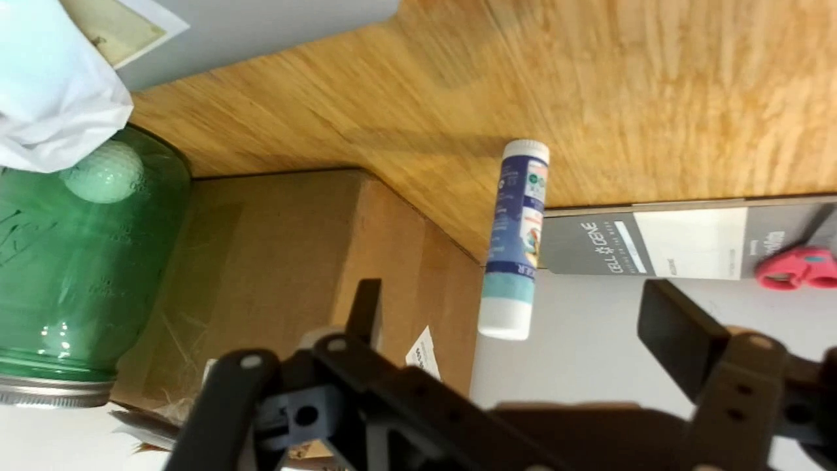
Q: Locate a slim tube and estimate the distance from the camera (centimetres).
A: <514, 239>, 21.2 cm
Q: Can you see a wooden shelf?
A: yes
